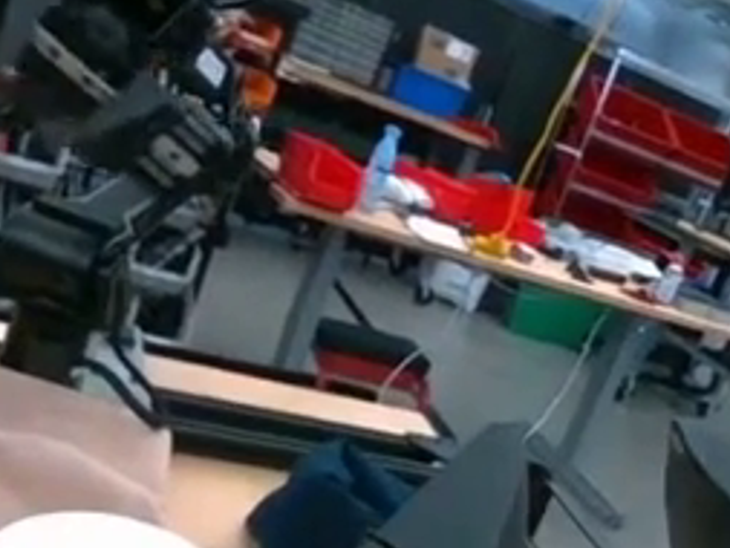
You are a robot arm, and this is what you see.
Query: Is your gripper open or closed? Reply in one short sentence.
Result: My gripper is open.
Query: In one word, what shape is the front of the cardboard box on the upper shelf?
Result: Rectangular
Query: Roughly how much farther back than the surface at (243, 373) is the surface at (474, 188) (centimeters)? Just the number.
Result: 179
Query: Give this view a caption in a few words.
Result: Cluttered workshop with red bins
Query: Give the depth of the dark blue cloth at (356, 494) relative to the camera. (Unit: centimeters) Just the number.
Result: 62
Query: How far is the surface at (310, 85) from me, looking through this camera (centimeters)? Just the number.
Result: 422
